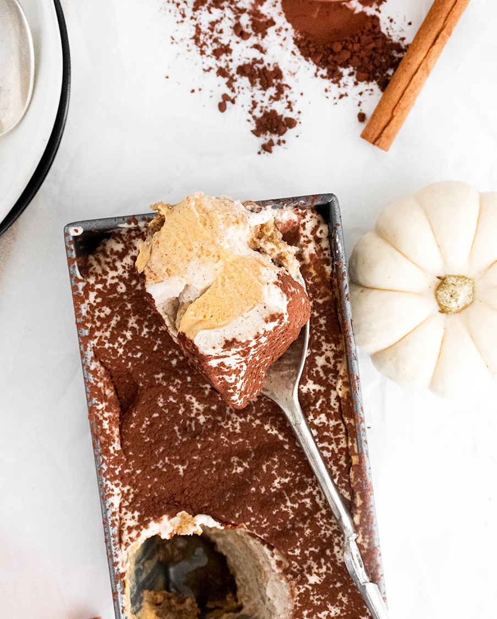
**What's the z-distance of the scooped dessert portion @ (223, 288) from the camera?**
Looks like 30.6 centimetres.

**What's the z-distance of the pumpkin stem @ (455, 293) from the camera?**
Looks like 33.1 centimetres.

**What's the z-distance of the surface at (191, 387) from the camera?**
Looks like 33.8 centimetres.

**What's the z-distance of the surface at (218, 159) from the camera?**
Looks like 37.4 centimetres.

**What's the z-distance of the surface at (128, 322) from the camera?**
Looks like 33.6 centimetres.

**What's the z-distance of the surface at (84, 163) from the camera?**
Looks like 37.2 centimetres.

